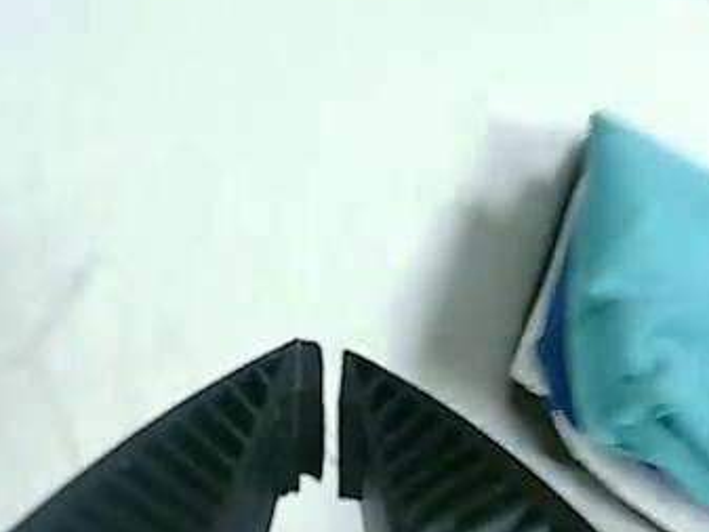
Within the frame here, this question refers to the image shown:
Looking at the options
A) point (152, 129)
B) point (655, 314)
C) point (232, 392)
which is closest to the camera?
point (232, 392)

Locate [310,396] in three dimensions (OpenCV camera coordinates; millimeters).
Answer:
(-6, 18, 135)

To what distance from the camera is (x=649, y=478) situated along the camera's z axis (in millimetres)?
305

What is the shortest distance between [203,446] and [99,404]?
0.199m

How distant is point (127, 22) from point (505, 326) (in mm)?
195

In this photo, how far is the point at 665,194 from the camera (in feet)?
1.069

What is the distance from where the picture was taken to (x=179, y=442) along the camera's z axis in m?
0.117

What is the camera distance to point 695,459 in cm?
26.2

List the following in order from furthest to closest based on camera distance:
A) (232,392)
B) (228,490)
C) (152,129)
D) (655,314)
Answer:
(152,129)
(655,314)
(232,392)
(228,490)

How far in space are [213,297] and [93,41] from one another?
0.399ft

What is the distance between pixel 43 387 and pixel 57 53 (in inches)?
5.46

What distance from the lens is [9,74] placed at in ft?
1.173

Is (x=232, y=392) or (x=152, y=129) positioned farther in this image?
(x=152, y=129)

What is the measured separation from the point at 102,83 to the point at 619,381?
0.225m

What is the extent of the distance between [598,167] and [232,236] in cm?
13.5

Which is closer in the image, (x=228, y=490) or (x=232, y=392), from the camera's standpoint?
(x=228, y=490)

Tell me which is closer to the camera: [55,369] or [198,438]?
[198,438]

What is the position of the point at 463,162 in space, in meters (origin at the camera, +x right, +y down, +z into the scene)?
(0.046, -0.043, 0.393)

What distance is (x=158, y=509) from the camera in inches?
4.04

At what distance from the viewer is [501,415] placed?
0.338 metres

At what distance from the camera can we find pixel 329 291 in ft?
1.133

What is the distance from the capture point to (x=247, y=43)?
0.396 meters

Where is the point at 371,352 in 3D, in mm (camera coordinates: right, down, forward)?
(6, 31, 338)
